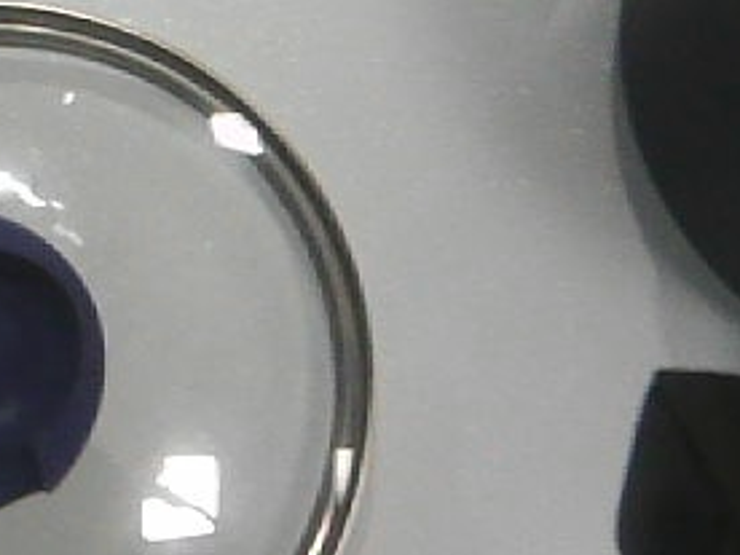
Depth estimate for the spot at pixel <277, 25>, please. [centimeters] 30.6 centimeters
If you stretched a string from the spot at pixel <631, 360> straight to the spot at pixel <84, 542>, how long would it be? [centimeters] 12.7 centimeters
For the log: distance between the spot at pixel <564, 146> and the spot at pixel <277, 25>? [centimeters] 7.2 centimeters
